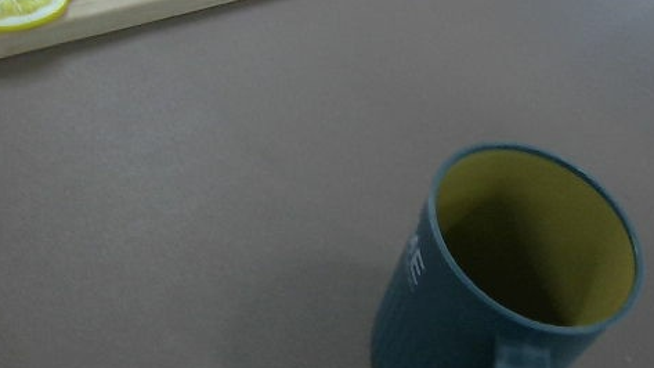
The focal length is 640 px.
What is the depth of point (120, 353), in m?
0.25
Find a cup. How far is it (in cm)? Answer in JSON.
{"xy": [521, 263], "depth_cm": 28.6}
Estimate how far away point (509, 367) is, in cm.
19.8
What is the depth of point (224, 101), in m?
0.37
